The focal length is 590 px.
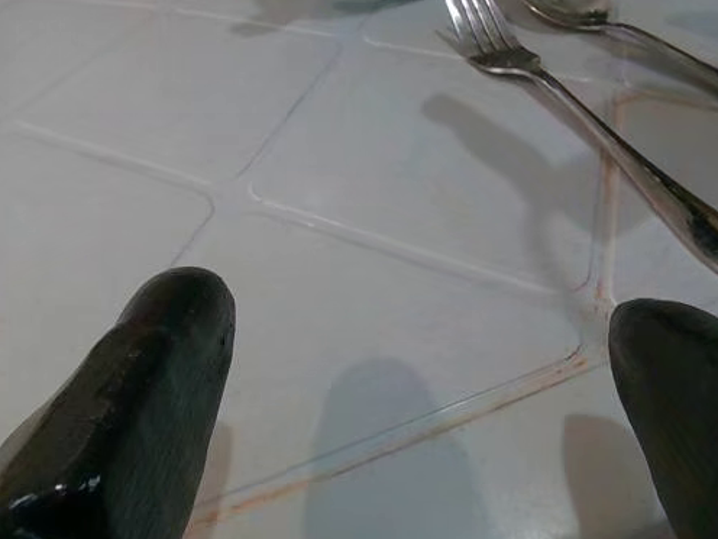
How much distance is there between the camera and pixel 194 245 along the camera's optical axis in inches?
6.53

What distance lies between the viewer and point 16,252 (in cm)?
17.1

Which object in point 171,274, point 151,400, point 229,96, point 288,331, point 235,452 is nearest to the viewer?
point 151,400

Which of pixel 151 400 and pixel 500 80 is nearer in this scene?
pixel 151 400

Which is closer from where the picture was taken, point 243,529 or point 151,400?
point 151,400

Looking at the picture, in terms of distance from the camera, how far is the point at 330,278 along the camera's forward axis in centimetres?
15.1

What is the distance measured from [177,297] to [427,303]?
71 mm

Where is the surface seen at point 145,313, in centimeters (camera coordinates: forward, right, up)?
(8.0, -2.9, -0.6)

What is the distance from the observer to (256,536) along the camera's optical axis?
0.107 m

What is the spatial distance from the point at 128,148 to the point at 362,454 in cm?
14.4

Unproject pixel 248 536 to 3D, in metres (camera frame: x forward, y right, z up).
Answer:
(0.107, -0.020, -0.049)

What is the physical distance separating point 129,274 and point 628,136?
156 millimetres

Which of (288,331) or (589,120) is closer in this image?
(288,331)

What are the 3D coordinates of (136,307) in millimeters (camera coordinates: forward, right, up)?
(83, -31, -5)

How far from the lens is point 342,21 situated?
264mm

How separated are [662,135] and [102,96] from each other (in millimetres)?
208

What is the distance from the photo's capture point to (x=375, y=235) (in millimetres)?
161

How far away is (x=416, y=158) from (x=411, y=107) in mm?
31

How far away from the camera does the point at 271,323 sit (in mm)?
142

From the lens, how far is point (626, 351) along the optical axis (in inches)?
3.60

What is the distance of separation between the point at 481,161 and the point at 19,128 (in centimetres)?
17.3

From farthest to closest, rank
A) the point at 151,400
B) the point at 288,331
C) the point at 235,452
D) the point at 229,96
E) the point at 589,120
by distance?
the point at 229,96 → the point at 589,120 → the point at 288,331 → the point at 235,452 → the point at 151,400

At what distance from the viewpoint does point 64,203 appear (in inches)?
7.33
